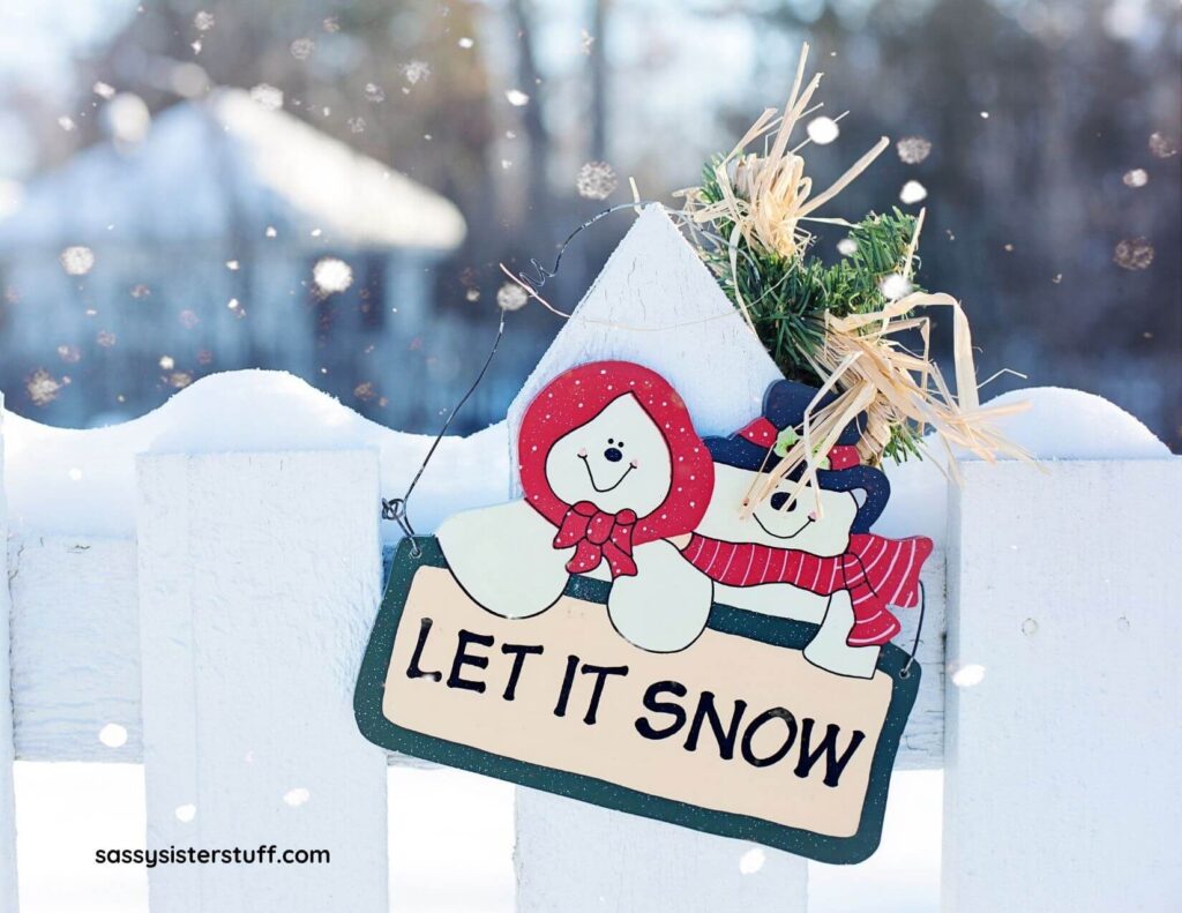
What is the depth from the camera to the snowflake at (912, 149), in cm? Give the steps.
Opposite edges: (896, 148), (931, 148)
Actual span across the line of sight ≈ 10.6 cm
Span in pixels = 931 - 896 = 35 px
Focal length ≈ 940 px
Distance = focal length · actual span / span in pixels = 940 · 10.6 / 35 = 284.7 cm
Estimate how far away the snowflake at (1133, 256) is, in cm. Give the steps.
Opposite edges: (1113, 254), (1154, 254)
Actual span across the line of sight ≈ 12.9 cm
Span in pixels = 1154 - 1113 = 41 px
Distance = focal length · actual span / span in pixels = 940 · 12.9 / 41 = 295.8 cm
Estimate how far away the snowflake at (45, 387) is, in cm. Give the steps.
Opposite edges: (30, 375), (54, 399)
Actual span across the line of sight ≈ 10.4 cm
Span in pixels = √((54 - 30)² + (399 - 375)²) = 34 px
Distance = focal length · actual span / span in pixels = 940 · 10.4 / 34 = 287.5 cm
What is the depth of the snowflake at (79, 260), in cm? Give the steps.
Opposite edges: (60, 259), (95, 259)
Actual span across the line of sight ≈ 10.5 cm
Span in pixels = 95 - 60 = 35 px
Distance = focal length · actual span / span in pixels = 940 · 10.5 / 35 = 282.0 cm
